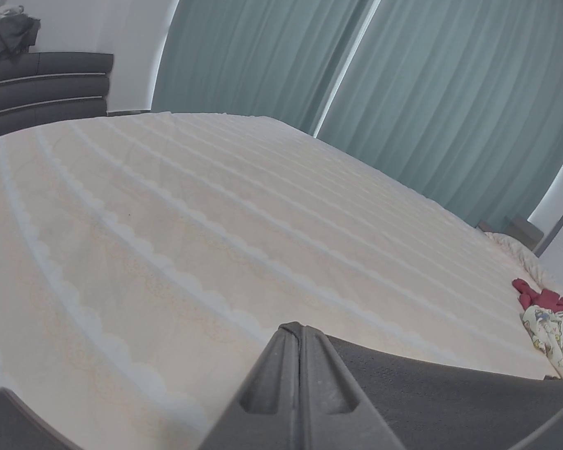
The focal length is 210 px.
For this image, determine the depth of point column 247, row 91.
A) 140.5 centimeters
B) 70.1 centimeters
A) 140.5 centimeters

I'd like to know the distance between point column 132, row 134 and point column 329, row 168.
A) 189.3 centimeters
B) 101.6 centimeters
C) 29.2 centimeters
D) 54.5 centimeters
D) 54.5 centimeters

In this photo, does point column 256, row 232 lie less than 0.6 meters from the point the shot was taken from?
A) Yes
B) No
A) Yes

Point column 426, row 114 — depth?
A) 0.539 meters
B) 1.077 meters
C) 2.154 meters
B) 1.077 meters

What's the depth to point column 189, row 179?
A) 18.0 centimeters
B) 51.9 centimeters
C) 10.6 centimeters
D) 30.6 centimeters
D) 30.6 centimeters

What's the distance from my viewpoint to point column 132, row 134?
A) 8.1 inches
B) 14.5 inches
B) 14.5 inches

